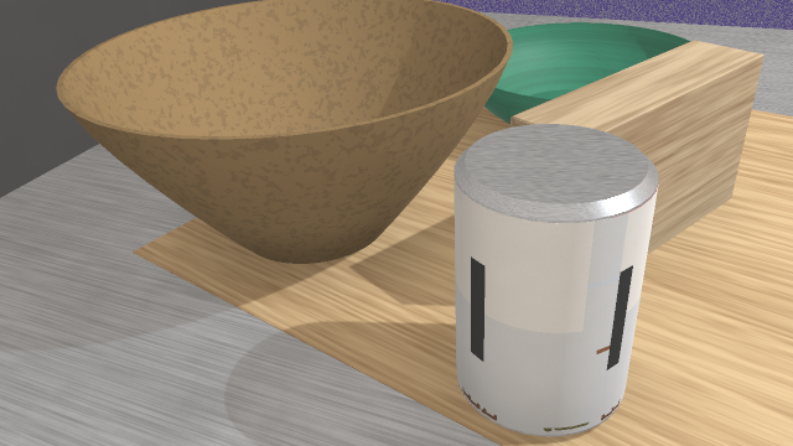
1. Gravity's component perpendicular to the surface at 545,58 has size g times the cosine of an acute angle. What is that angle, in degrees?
47
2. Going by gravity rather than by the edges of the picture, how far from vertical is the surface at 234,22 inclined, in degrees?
23
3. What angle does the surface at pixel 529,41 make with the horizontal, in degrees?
66
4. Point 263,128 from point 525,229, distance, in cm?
29
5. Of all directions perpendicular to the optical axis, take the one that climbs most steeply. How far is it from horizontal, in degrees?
59
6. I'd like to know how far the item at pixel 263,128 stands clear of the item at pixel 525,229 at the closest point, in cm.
3
